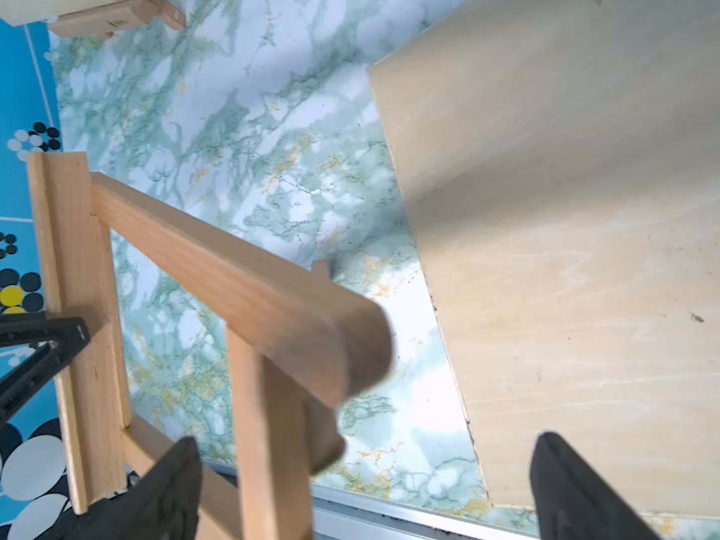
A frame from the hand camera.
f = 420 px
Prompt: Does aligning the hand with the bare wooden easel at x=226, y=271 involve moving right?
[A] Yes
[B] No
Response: [B] No

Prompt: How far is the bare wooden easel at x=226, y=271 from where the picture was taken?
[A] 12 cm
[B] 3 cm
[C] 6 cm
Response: [A] 12 cm

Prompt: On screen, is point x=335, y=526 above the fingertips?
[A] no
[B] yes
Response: [A] no

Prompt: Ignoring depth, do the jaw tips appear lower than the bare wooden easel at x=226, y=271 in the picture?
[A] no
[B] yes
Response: [B] yes

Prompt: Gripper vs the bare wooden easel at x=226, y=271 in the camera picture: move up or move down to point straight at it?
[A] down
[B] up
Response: [B] up

